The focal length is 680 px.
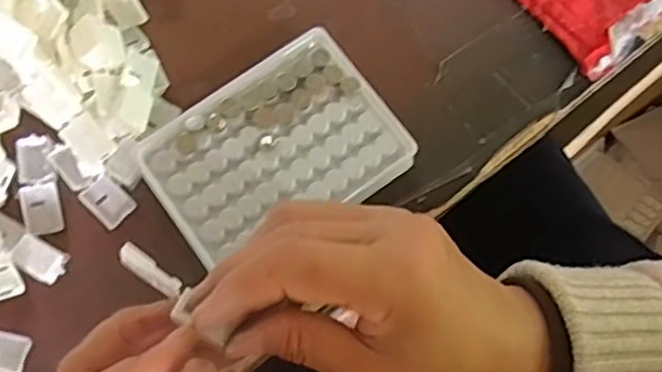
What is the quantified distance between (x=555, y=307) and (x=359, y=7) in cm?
23.1

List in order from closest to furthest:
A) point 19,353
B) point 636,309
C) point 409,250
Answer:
1. point 409,250
2. point 636,309
3. point 19,353

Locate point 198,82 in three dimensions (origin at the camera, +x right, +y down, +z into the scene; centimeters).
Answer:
(-8.1, -6.4, 41.8)

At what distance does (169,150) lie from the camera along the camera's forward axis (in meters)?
0.37

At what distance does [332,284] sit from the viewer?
0.23 m

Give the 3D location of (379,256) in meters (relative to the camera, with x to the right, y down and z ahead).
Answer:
(0.017, 0.025, 0.237)

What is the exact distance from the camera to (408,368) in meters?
0.25

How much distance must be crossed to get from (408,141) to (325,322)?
0.480 ft

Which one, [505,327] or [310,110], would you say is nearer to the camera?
[505,327]

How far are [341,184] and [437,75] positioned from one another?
0.324 ft

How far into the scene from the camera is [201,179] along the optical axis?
37.0 centimetres

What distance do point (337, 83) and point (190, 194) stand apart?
102 mm

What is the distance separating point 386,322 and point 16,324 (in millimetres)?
233

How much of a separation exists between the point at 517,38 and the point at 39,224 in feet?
1.00

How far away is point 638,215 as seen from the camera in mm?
1010

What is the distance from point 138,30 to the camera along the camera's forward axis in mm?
410

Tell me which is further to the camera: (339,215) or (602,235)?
(602,235)

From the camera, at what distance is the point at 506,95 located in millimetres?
411

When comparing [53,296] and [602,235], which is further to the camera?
[602,235]

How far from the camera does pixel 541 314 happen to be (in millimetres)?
279

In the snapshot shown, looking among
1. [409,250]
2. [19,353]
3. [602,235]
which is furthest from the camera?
[602,235]

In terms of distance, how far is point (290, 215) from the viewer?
26.7 centimetres

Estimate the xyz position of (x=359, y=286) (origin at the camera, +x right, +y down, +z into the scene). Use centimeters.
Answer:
(1.0, 3.4, 23.2)
